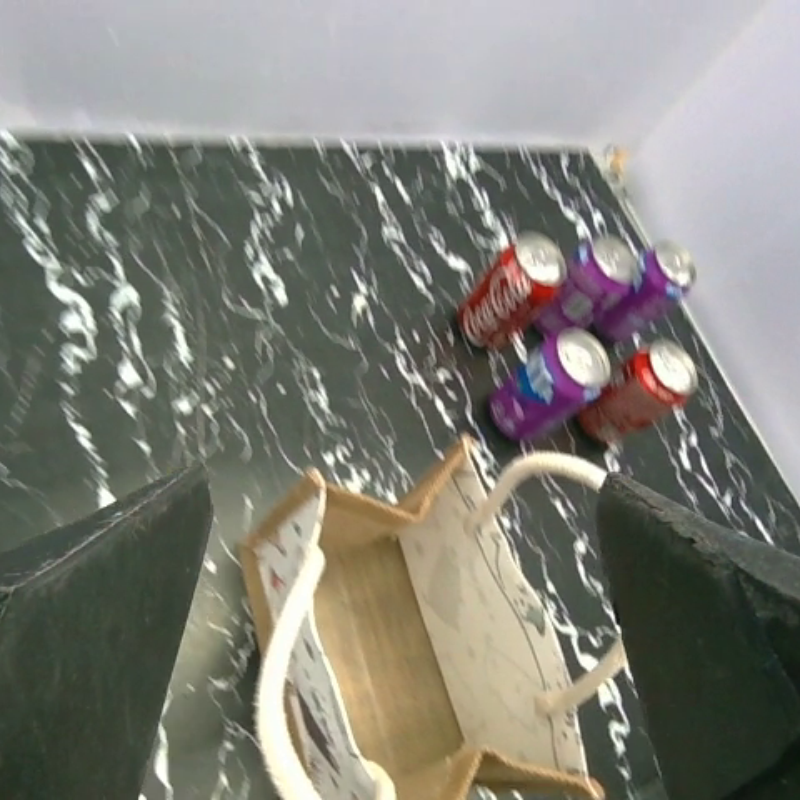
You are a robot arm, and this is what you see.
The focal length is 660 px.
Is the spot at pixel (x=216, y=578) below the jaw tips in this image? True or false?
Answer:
true
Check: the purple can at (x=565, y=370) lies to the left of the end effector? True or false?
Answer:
false
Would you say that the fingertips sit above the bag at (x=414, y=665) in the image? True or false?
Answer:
true
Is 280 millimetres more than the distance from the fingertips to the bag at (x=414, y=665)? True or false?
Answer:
false
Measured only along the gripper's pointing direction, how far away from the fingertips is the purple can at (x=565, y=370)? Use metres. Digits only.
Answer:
0.293
